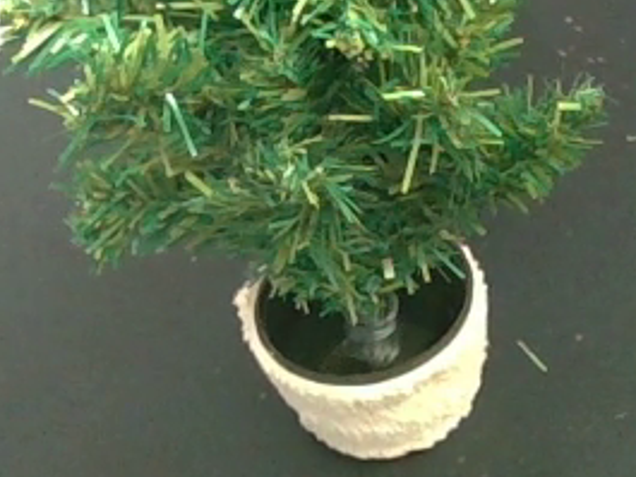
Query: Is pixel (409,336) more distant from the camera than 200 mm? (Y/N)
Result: Y.
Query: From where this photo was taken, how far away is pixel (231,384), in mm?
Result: 479 mm.
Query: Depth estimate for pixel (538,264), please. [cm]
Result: 49.0 cm.
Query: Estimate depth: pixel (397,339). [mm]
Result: 410 mm.
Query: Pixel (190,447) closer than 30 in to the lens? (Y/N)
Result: Y.
